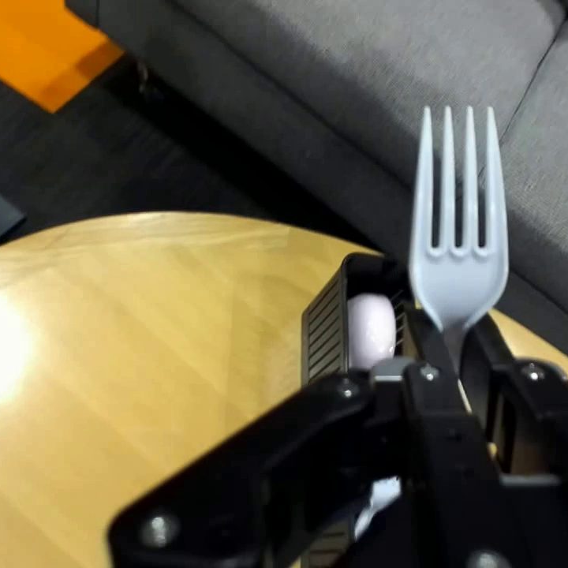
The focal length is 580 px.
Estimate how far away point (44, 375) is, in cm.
43.8
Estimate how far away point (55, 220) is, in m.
1.096
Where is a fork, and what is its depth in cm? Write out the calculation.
Location: (459, 265)
Edges: (412, 238), (506, 238)
Apparent size = 506 − 412 = 94 px
Physical size ≈ 2.7 cm
Depth = focal length × physical size / apparent size = 580 × 2.7 / 94 = 16.7 cm
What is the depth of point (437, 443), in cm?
9.5
